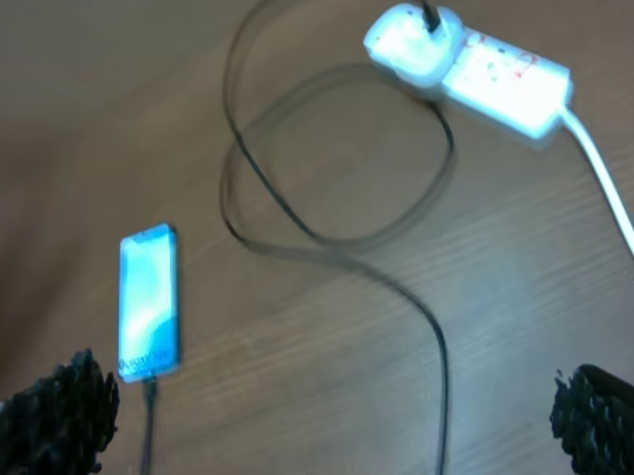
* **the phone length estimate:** 16.1 centimetres
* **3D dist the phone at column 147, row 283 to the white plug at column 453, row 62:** 39.0 centimetres
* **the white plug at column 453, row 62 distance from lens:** 42.5 centimetres
